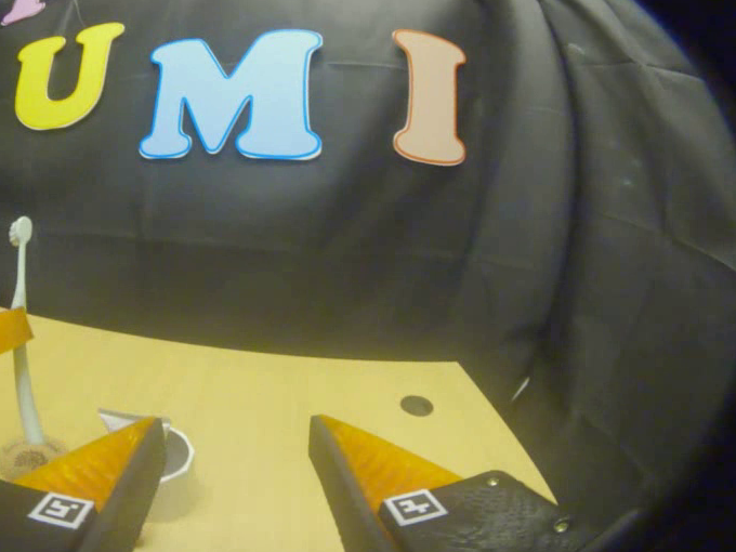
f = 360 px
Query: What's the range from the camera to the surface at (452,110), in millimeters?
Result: About 596 millimeters.
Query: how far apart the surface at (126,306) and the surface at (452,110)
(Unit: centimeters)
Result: Around 80.9 centimeters, point to point.
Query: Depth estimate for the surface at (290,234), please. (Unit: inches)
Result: I'd say 24.1 inches.
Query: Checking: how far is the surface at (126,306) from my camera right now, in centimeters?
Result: The camera is 59.2 centimeters from the surface at (126,306).
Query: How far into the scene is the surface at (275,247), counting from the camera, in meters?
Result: Maybe 0.613 meters.
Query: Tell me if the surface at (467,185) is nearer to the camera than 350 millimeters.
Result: no
